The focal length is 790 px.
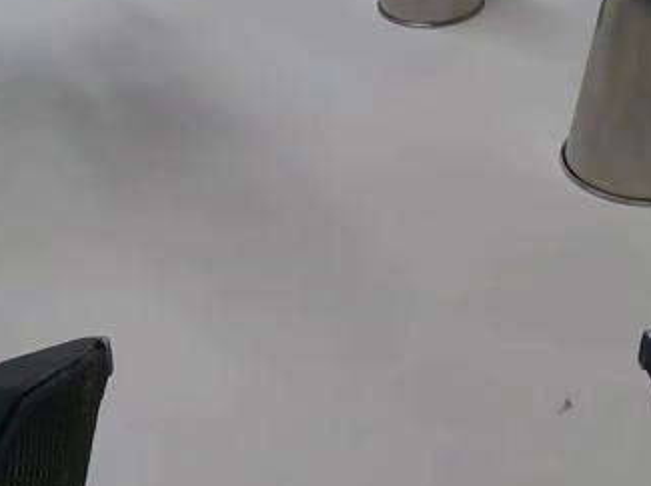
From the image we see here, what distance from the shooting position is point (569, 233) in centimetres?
28.9

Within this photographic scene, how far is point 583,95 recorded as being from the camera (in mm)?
301

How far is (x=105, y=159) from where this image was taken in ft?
1.143

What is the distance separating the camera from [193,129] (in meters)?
0.361

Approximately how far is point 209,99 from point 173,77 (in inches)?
1.27

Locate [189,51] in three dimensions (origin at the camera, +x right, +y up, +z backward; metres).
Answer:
(-0.072, 0.101, -0.421)

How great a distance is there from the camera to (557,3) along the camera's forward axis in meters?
0.428

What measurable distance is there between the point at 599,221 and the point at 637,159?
0.083 feet

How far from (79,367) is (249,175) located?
243 mm

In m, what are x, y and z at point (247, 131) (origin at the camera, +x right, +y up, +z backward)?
(-0.035, 0.050, -0.356)

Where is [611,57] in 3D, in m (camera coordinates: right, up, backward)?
(0.098, 0.063, -0.277)

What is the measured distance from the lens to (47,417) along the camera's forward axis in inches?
3.09

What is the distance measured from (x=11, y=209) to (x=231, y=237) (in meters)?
0.101

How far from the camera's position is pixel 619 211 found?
0.296m

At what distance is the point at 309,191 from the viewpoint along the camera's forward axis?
31.7 centimetres

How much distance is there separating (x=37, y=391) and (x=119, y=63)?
0.367 meters

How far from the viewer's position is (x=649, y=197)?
294mm
